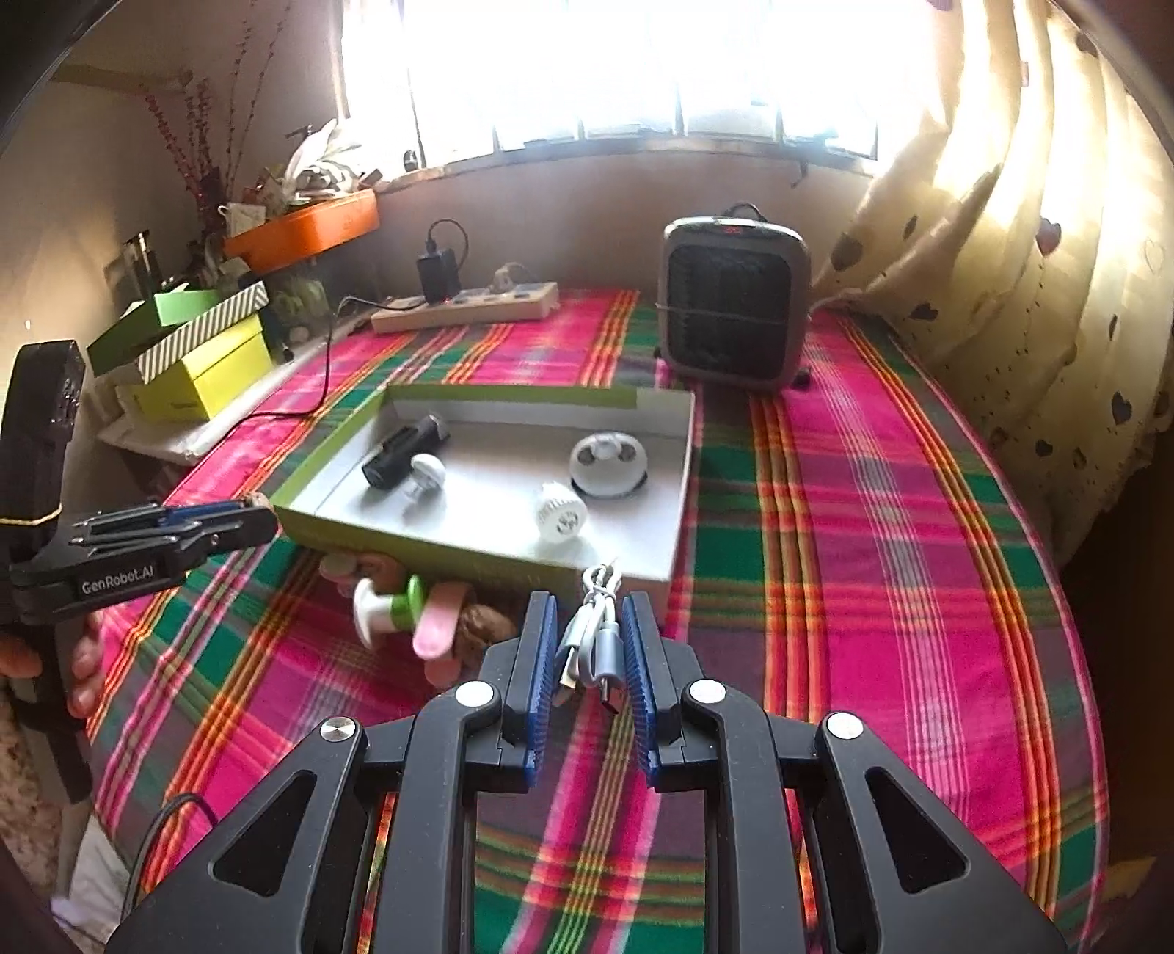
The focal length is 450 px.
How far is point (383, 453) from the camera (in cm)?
28.2
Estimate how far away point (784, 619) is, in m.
0.191
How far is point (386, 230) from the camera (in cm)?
64.0
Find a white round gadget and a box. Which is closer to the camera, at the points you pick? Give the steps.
White round gadget: at (609, 465), depth ≈ 25.7 cm
Box: at (511, 442), depth ≈ 31.1 cm
Compare the depths: 25.7 < 31.1
Closer: white round gadget
